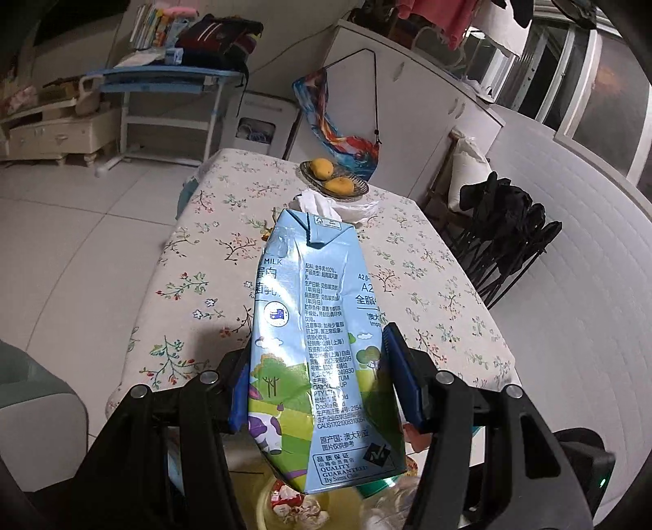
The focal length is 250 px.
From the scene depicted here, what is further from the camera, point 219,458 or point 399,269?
point 399,269

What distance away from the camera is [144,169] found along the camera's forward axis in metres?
1.039

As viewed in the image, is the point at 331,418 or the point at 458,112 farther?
the point at 458,112

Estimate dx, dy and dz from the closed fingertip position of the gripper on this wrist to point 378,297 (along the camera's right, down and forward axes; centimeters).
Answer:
(6.7, 0.6, 17.6)

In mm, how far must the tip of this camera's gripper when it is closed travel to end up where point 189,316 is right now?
132

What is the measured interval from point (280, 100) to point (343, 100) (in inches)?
12.32

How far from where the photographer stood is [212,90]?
88.2 centimetres

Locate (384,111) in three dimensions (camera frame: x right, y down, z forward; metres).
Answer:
(0.313, -0.803, 1.116)

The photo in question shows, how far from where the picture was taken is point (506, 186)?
982mm

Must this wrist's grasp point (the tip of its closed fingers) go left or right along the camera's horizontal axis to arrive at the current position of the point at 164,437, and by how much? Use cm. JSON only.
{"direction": "left", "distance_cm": 5.1}

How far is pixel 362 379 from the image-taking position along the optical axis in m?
0.091

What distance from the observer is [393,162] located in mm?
1337

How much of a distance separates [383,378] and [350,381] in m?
0.015

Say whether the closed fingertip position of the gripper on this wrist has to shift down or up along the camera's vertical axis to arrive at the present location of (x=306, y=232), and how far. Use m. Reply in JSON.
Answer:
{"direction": "up", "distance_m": 0.051}

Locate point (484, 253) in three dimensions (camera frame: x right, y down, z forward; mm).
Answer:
(857, -60, 1153)

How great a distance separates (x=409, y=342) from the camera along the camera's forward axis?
266mm

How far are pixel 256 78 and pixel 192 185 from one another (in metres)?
1.006

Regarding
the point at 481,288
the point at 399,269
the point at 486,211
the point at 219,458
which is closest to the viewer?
the point at 219,458

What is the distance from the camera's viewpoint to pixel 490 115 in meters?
1.118

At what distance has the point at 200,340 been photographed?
181mm

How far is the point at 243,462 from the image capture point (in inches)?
4.92

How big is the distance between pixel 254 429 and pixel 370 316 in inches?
2.72

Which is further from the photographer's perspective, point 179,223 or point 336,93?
point 336,93

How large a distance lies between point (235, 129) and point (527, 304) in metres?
1.708

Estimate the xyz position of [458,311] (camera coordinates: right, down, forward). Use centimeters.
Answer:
(20.5, 7.1, 34.4)

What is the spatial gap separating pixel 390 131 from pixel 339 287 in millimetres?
1361

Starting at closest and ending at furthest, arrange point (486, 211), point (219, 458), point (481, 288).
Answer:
point (219, 458) < point (486, 211) < point (481, 288)
